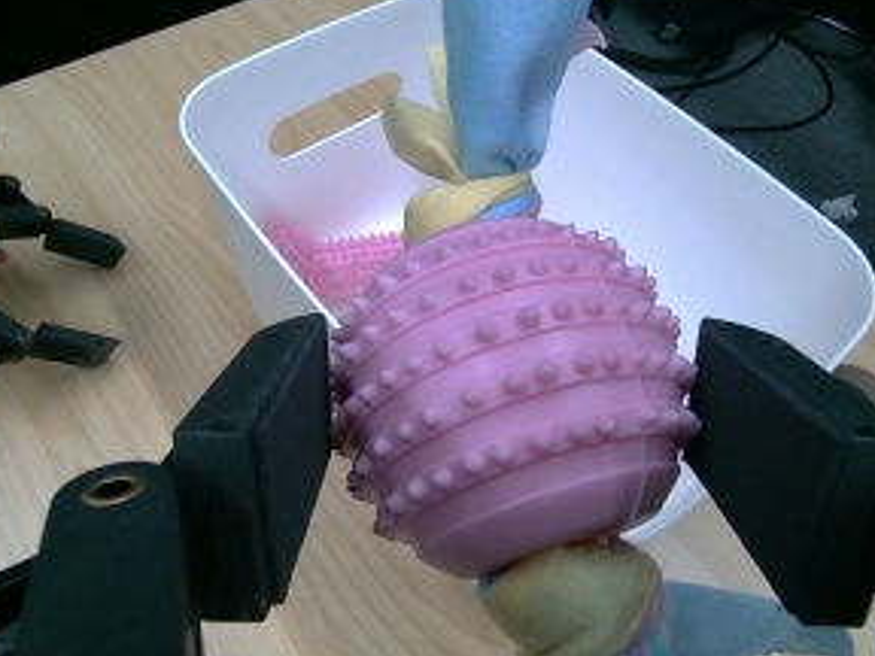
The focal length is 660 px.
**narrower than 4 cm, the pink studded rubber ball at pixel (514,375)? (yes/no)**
no

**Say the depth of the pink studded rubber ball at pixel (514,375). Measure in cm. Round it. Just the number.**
8

